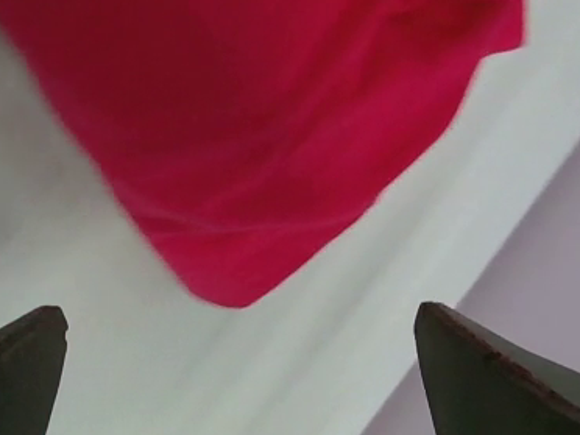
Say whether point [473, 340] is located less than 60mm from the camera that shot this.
no
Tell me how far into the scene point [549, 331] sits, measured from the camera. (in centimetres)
about 66.5cm
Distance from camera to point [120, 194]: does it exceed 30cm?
no
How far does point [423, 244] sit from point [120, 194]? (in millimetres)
about 317mm
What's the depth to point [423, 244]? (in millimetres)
about 433mm
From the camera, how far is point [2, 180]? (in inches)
about 5.5in
